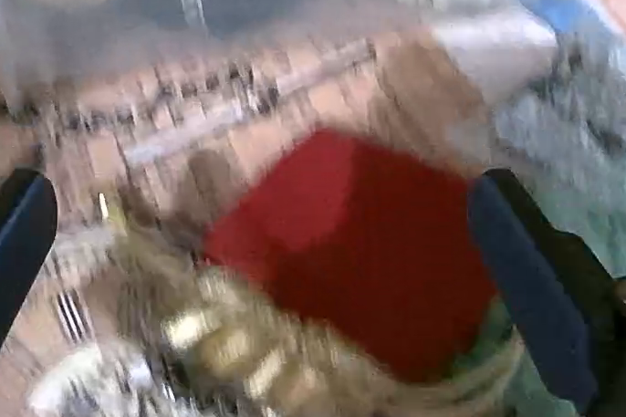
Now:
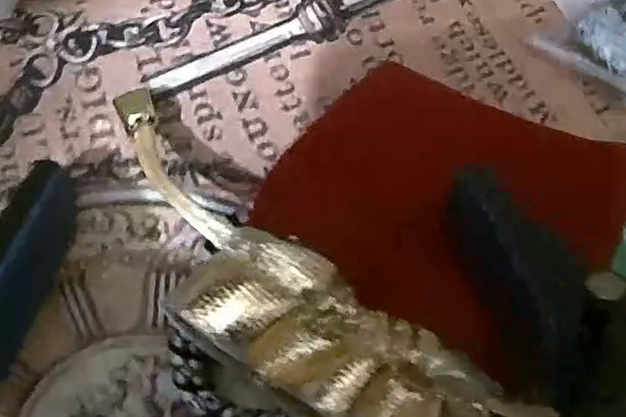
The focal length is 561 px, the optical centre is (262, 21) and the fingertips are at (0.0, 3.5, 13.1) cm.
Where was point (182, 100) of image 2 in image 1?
[150, 167]
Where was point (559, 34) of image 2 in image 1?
[471, 105]
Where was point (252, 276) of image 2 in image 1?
[194, 292]
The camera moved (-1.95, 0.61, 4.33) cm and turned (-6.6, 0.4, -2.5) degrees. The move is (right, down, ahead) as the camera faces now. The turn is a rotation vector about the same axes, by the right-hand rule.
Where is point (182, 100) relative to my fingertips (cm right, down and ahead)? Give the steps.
Match in image 1: (150, 167)
Lens distortion: too large to triangulate
Depth ≈ 13.6 cm
Right of the camera = (x - centre x) · depth / focal length = (182 - 262) · 13.6 / 561 = -1.9 cm
Down from the camera = (y - centre y) · depth / focal length = (100 - 21) · 13.6 / 561 = 1.9 cm
From the fingertips = (right, down, depth) - fingertips = (-1.9, 1.9, 13.6) - (0.0, 3.5, 13.1) = (-1.9, -1.6, 0.5) cm
If I closed now, would that point be between the fingertips? maybe
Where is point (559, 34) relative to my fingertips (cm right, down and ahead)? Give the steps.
Match in image 1: (471, 105)
Lens distortion: too large to triangulate
Depth ≈ 16.6 cm
Right of the camera ≈ 9.8 cm
Down from the camera ≈ 0.4 cm
From the fingertips = (right, down, depth) - fingertips = (9.8, 0.4, 16.6) - (0.0, 3.5, 13.1) = (9.8, -3.1, 3.5) cm
If I closed now, would that point be between the fingertips? no
